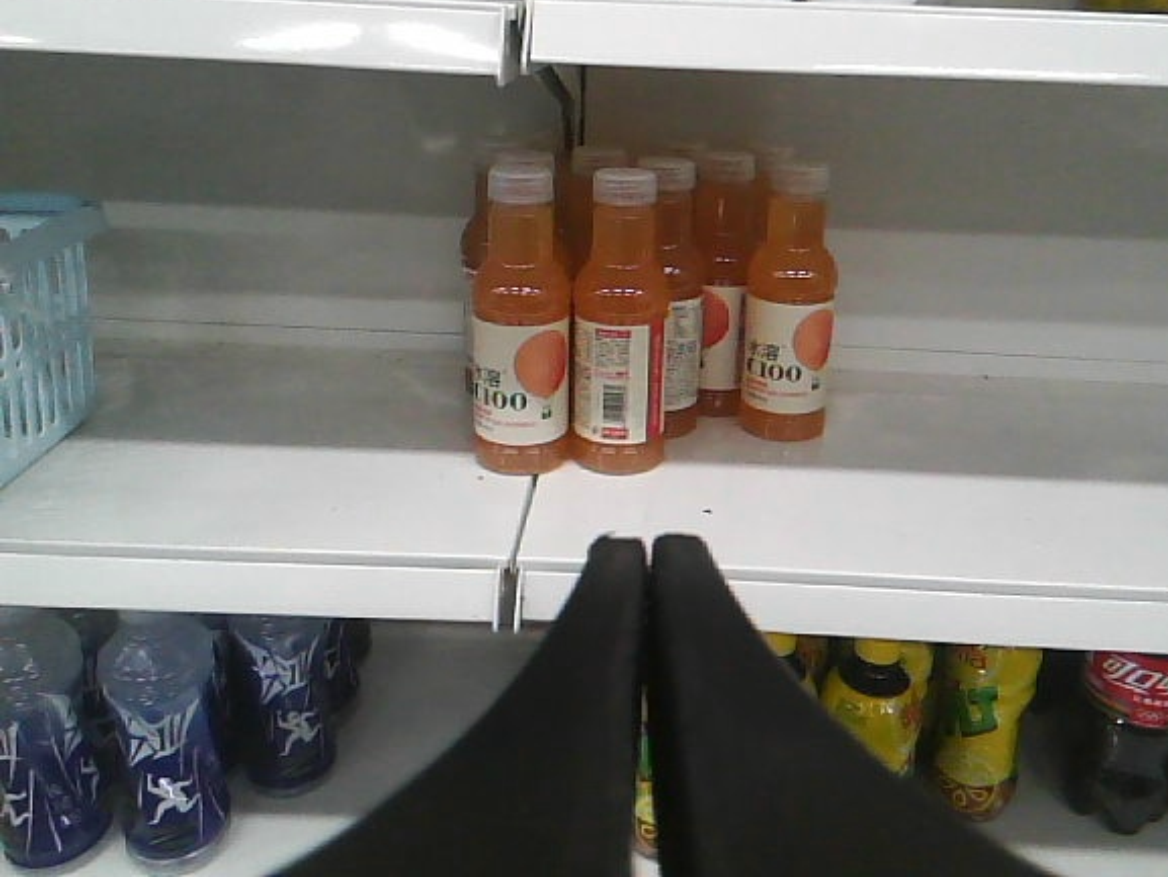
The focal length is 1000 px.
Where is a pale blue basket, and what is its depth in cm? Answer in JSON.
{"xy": [47, 355], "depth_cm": 63.8}
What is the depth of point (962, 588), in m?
0.56
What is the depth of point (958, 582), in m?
0.56
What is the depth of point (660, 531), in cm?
59.8
